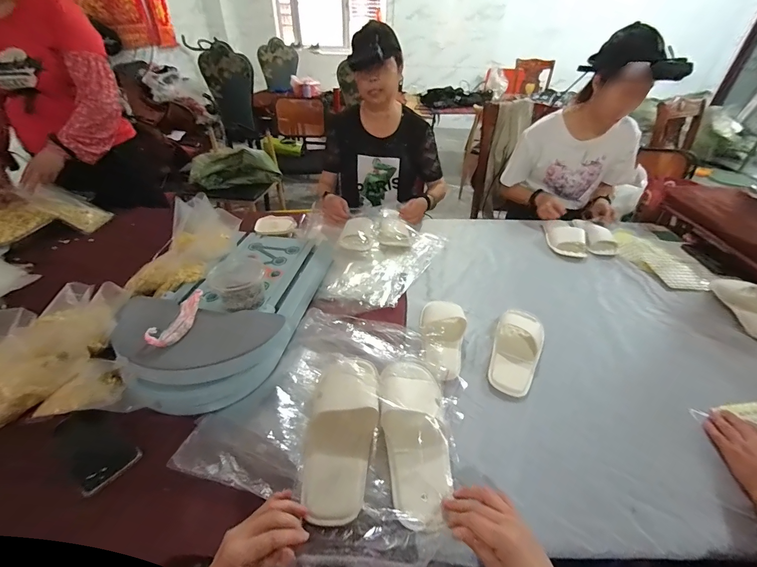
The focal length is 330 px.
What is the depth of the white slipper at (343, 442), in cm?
52.4
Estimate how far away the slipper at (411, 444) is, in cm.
54.3
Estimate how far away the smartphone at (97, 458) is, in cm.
55.3
